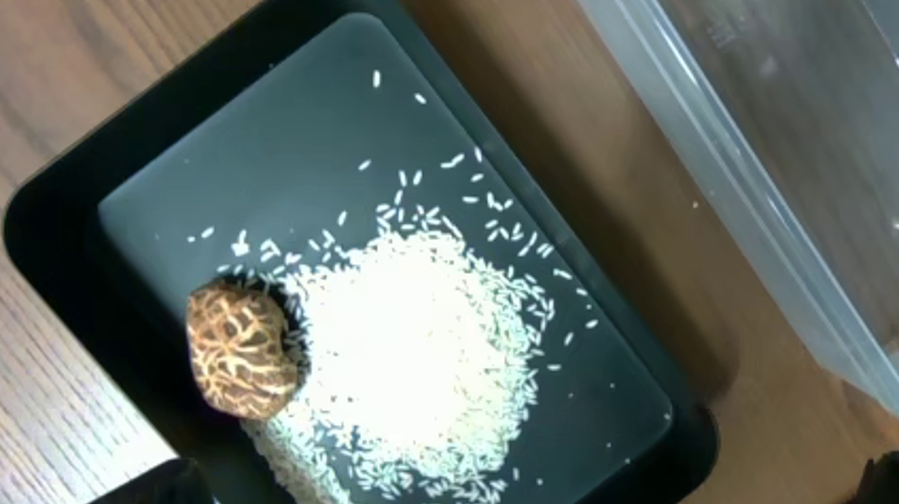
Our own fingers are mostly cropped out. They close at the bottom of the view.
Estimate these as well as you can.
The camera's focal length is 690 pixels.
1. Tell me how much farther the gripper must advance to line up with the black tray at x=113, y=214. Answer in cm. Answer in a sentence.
The along-axis distance from the fingertips to the black tray works out to 21.6 centimeters.
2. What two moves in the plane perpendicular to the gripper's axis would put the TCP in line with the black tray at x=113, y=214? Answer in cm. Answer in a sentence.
To center the black tray at x=113, y=214 on the tool axis, the gripper moves 19.5 centimeters to the left and 5.2 centimeters down.
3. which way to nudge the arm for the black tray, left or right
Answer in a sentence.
To reach the black tray, the hand has to go left.
